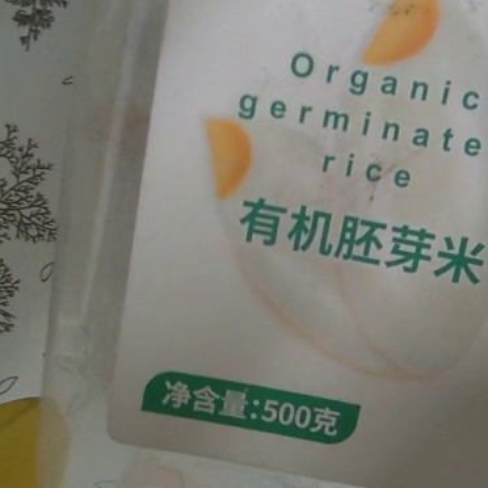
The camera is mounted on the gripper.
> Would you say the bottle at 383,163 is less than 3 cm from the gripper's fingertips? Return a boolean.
False
